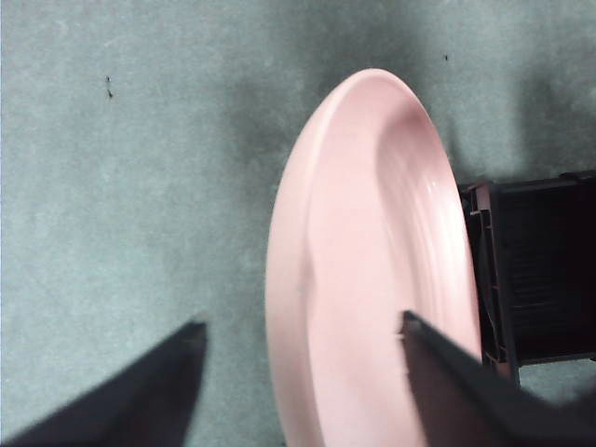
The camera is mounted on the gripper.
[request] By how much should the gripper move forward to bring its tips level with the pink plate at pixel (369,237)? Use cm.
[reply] about 9.5 centimetres
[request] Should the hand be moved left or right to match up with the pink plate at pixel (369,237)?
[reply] right
